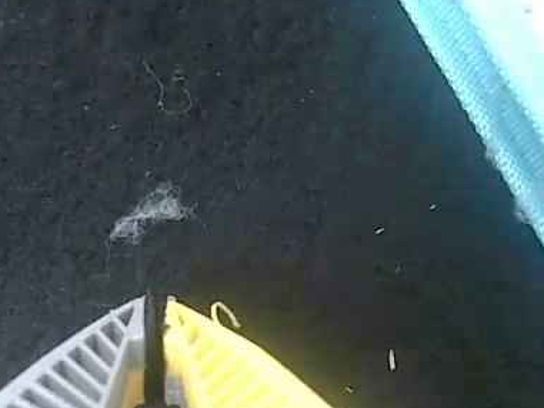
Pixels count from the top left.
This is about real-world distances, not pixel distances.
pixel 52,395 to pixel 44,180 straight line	8.7 cm
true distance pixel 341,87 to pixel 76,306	9.8 cm
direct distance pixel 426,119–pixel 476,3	3.9 cm
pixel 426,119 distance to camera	19.4 cm
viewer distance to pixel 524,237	19.1 cm
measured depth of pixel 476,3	16.3 cm
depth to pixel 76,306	17.2 cm
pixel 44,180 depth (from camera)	17.7 cm
